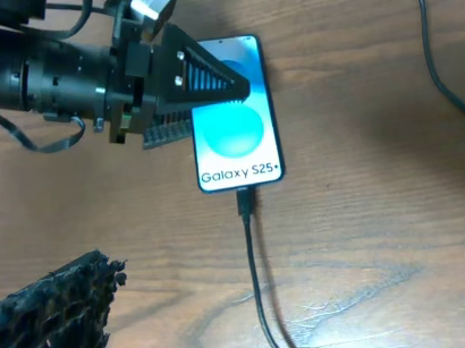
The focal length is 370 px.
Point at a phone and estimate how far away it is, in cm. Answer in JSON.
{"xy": [237, 149], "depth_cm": 33.5}
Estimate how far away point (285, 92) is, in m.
0.35
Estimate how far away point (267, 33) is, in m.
0.38
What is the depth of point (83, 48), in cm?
25.1
